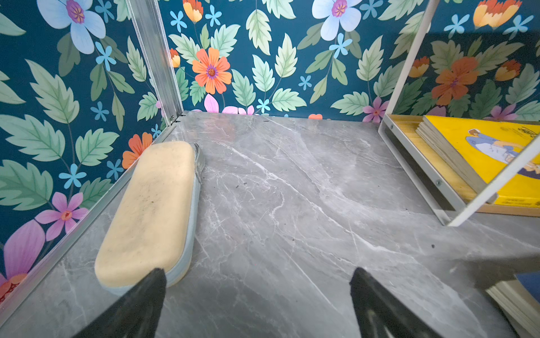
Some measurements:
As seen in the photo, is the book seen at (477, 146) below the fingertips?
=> No.
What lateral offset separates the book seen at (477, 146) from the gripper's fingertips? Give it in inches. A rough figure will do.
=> It's 11 inches to the right.
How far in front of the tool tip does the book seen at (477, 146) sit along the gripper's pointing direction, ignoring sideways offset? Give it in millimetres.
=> 163 millimetres or so.
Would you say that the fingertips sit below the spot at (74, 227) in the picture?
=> Yes.
